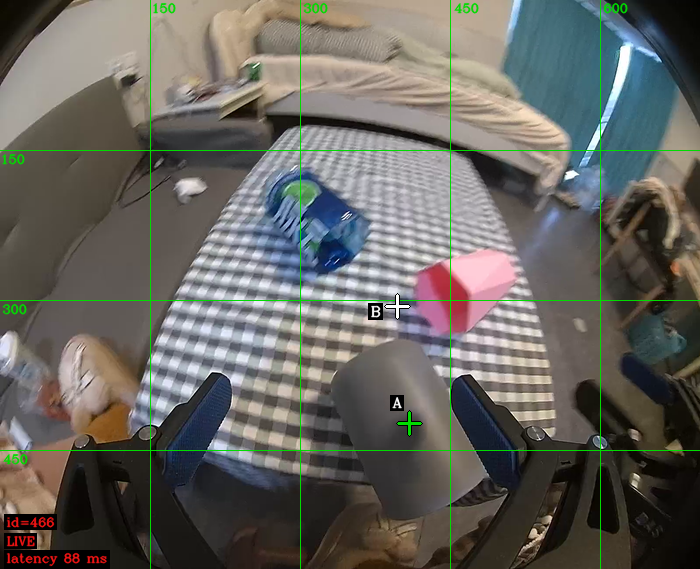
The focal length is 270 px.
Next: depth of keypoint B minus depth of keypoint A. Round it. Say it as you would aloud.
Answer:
Twelve centimetres
